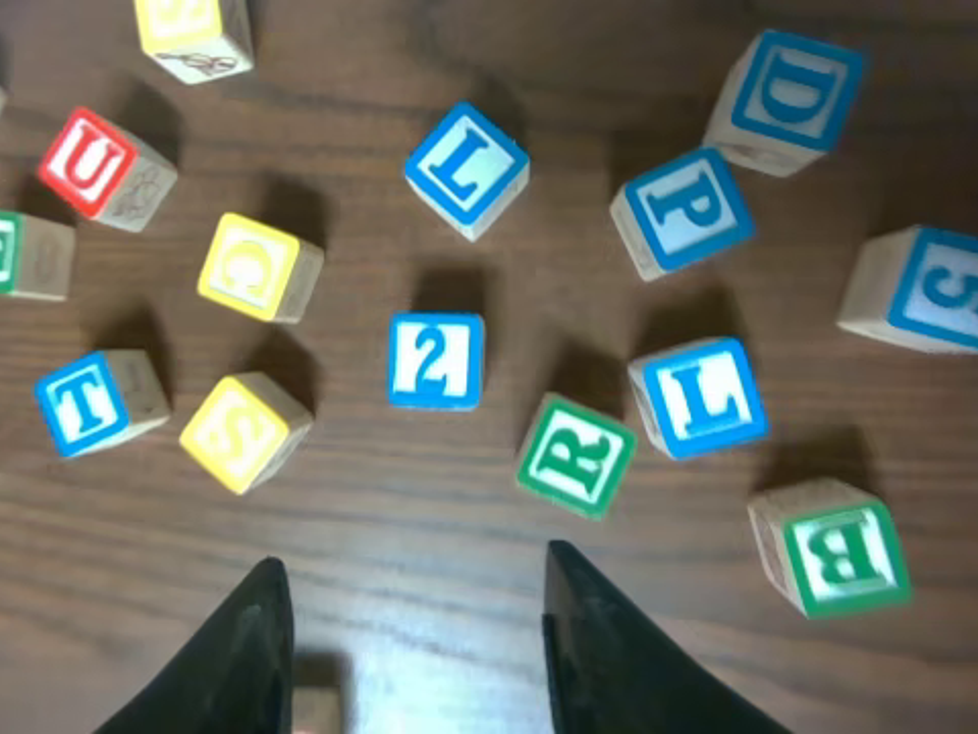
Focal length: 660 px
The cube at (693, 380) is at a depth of 19.9 cm.
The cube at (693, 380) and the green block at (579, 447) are 4.0 cm apart.
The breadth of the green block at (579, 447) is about 3.1 cm.
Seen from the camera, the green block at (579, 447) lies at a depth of 20.5 cm.
